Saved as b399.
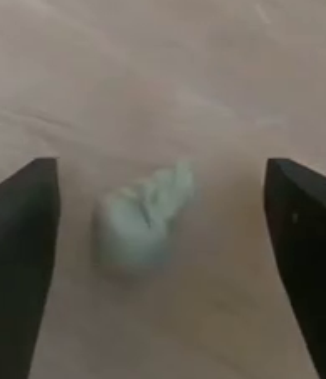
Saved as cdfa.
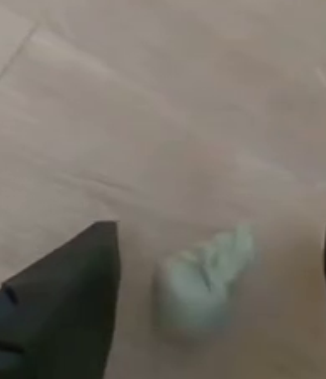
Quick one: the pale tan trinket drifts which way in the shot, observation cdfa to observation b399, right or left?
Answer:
left
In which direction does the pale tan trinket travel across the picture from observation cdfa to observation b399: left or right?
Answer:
left
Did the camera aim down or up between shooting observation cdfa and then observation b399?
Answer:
down
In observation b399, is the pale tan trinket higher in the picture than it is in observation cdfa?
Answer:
yes
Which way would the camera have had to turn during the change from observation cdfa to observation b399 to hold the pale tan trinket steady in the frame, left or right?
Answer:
left
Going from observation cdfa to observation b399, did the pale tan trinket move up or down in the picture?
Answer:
up
